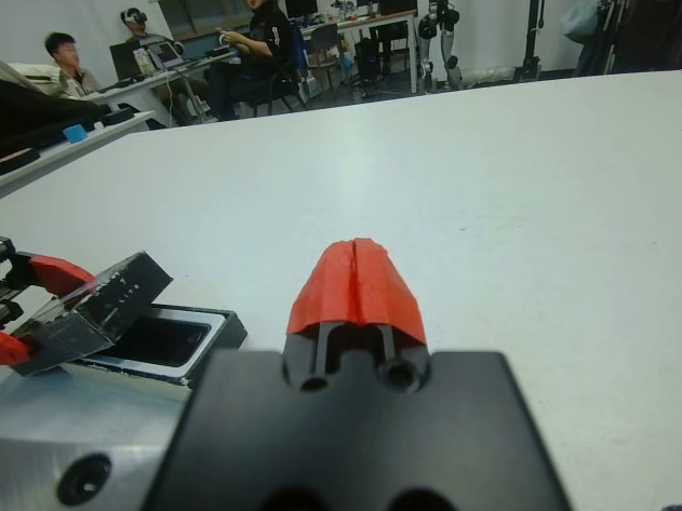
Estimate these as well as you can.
Q1. Could you estimate how much farther point (99, 57) is from the camera than point (665, 131)?
A1. 97 inches

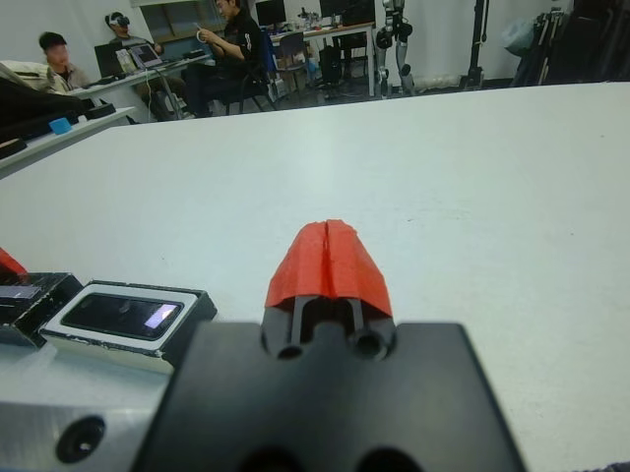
Q2. Could you estimate how much farther point (593, 15) is from the camera than point (577, 442)?
A2. 49 inches

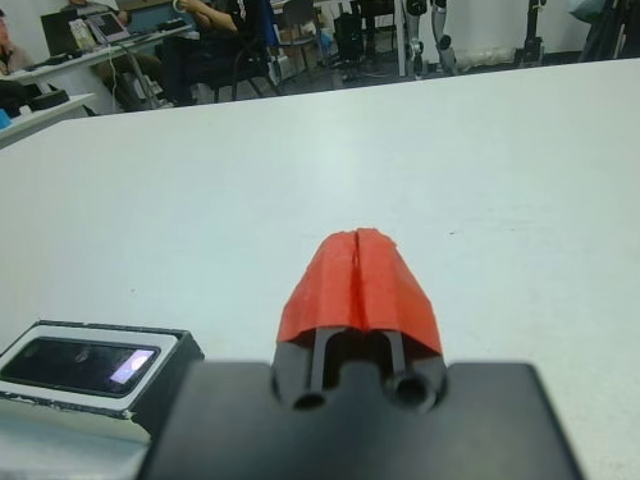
Q3. Could you estimate how much farther point (320, 63) is from the camera than point (471, 195)?
A3. 123 inches

